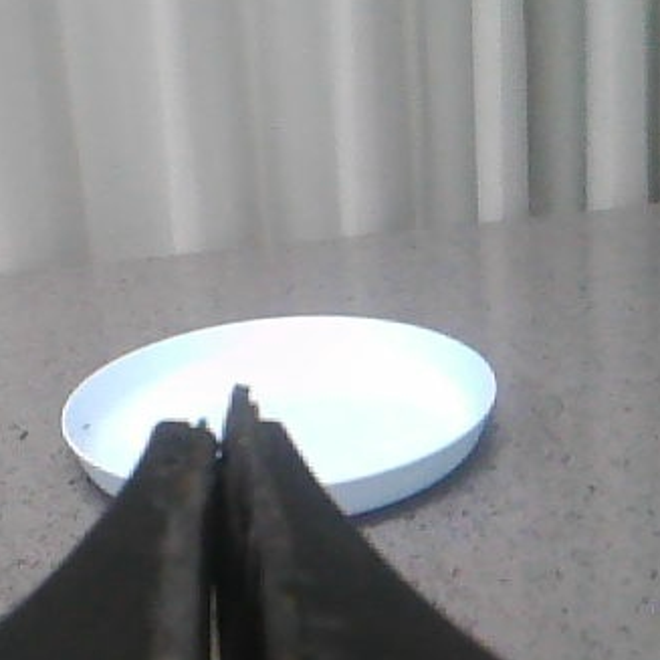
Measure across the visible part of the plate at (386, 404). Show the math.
Real size: about 18.5 cm
Edges: (71, 391), (486, 426)
Size in the image = sqrt((486 - 71)^2 + (426 - 391)^2) = 416 px
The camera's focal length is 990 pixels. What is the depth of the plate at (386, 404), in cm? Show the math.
Depth = focal length * real size / size in the image = 990 * 18.5 / 416 = 44.0 cm
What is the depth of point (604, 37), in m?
0.754
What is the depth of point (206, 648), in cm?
7.5
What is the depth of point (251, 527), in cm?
9.3
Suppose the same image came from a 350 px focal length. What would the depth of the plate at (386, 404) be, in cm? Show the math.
Depth = focal length * real size / size in the image = 350 * 18.5 / 416 = 15.6 cm
